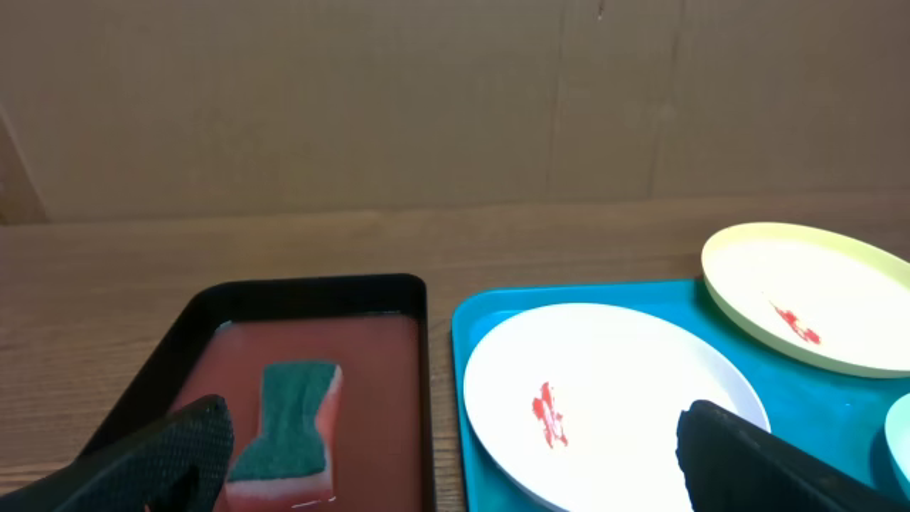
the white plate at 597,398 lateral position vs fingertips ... 9.7 centimeters right
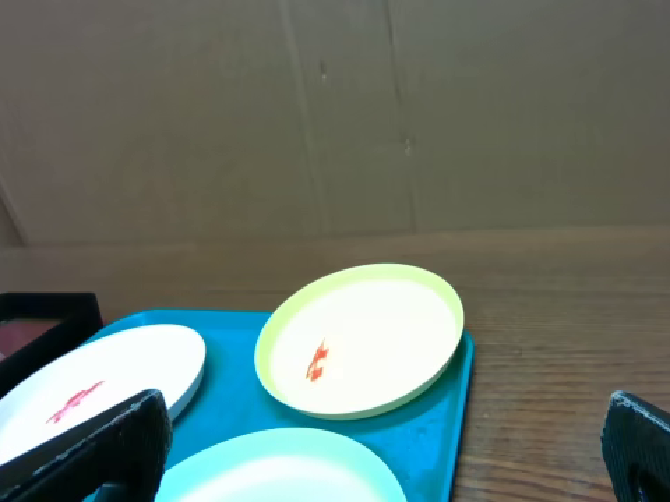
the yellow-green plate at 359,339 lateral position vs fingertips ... 2.4 centimeters left
